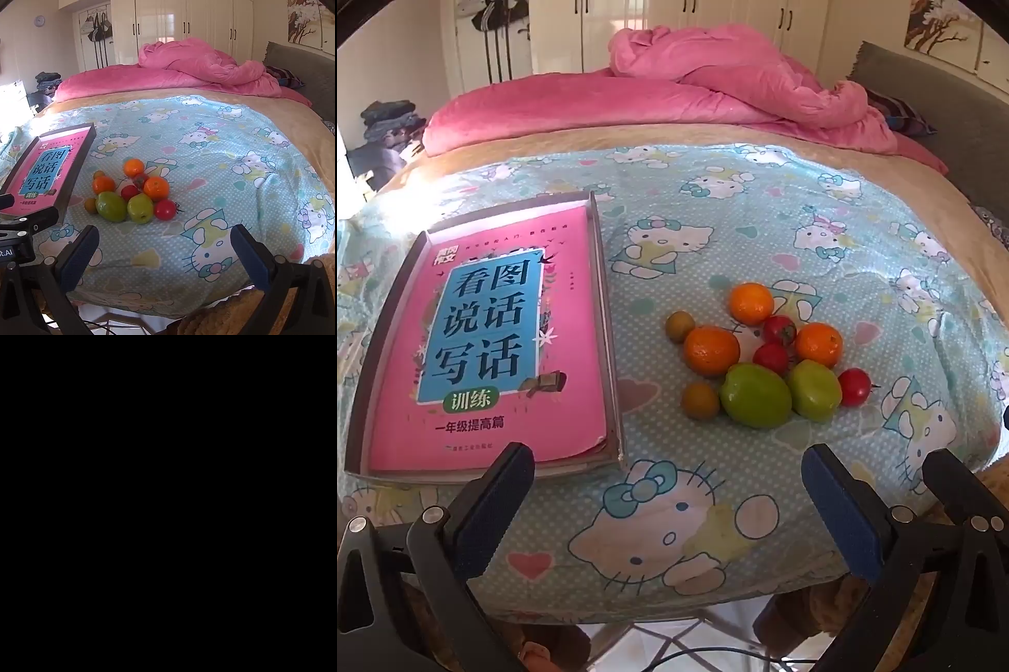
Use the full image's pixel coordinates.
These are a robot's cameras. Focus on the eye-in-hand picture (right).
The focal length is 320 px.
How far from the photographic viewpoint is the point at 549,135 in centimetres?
57.0

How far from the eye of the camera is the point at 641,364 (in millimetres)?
241

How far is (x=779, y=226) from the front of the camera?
0.38m

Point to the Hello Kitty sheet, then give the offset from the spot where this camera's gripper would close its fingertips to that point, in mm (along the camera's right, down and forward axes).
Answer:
(729, 217), offset (71, -190, 247)

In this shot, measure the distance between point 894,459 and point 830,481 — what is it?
0.579ft

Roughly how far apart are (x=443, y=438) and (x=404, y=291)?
0.18 m

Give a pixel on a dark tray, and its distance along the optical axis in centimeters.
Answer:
(602, 331), 22.9 centimeters

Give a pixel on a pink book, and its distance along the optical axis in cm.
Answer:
(491, 340), 23.4 cm

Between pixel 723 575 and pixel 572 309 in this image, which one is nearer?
pixel 723 575

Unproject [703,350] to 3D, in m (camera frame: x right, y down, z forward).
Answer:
(0.022, 0.010, 0.224)

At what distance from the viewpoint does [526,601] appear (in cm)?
14.0

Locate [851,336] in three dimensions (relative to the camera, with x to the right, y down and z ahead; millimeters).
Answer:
(171, -2, 273)

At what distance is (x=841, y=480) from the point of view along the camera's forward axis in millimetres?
79

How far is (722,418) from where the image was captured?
221 mm

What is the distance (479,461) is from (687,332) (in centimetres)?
18.2

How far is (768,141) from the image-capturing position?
0.62m

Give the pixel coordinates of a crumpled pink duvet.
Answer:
(729,78)

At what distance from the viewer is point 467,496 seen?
6.7 cm

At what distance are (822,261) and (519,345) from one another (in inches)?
13.07

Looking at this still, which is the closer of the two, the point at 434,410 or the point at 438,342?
the point at 434,410

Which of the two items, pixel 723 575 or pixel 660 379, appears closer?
pixel 723 575
